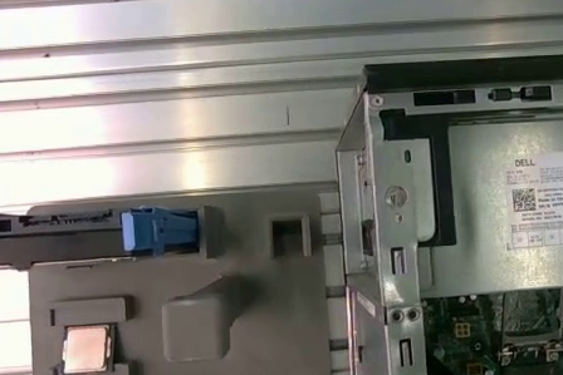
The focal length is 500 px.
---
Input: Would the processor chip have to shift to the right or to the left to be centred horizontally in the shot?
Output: Right
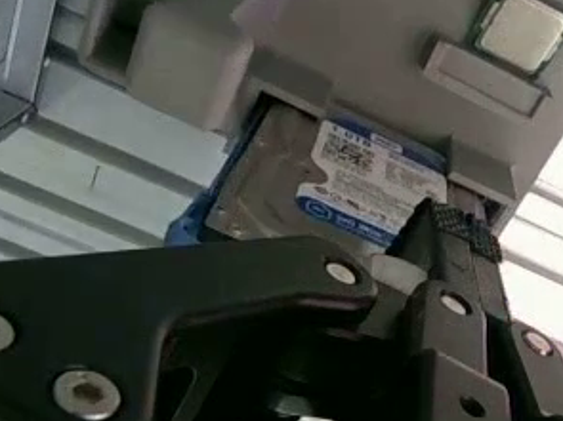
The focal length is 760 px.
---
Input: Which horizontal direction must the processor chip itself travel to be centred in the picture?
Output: Left
